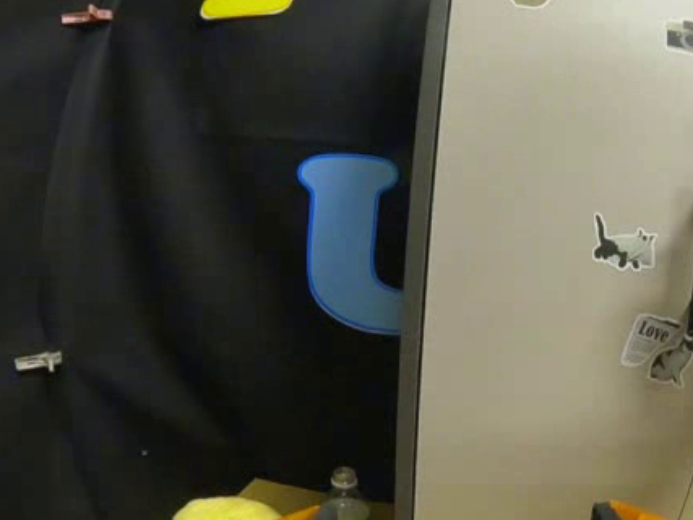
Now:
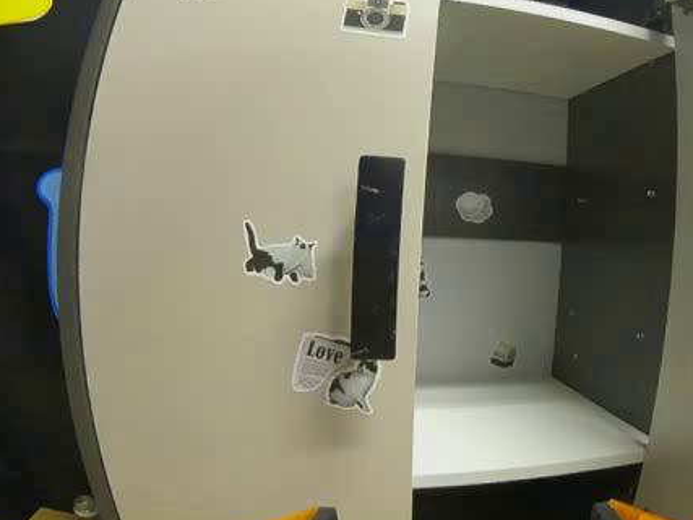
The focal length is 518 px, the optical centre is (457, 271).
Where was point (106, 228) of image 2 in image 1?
[458, 214]
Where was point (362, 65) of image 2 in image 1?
[687, 82]
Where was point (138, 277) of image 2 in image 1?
[489, 259]
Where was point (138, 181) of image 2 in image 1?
[492, 172]
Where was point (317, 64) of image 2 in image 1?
[648, 78]
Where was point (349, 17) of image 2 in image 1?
[670, 37]
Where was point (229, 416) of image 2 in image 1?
[557, 389]
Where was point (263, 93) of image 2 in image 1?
[606, 101]
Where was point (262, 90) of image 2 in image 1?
[604, 98]
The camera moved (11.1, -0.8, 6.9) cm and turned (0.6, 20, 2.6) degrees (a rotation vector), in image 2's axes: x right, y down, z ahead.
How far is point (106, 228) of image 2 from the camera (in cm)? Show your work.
Same point in image 1: (458, 214)
Lens distortion: too large to triangulate
Depth by eye ≈ 30.9 cm
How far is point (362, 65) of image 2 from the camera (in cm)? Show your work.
Same point in image 1: (687, 82)
Lens distortion: too large to triangulate
Depth by eye ≈ 34.8 cm
